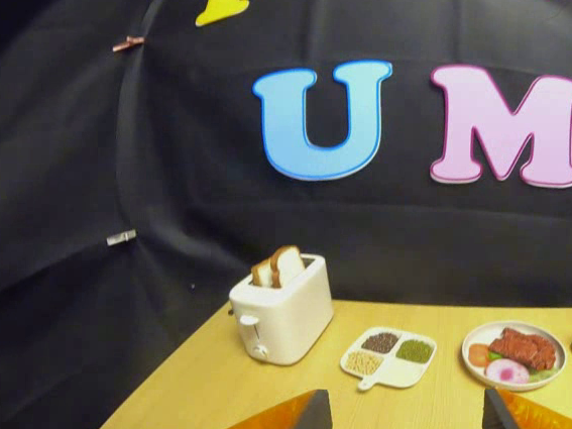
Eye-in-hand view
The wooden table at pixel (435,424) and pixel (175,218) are 865 millimeters apart.
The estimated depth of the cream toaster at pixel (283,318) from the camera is 565 millimeters.
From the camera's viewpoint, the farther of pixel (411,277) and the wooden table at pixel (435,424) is pixel (411,277).
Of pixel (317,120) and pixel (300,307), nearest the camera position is pixel (300,307).
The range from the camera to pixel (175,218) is 945 millimeters.
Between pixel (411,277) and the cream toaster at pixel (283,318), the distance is 348 millimeters.
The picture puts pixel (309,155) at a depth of 746 millimeters.
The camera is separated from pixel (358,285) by 786 millimeters.
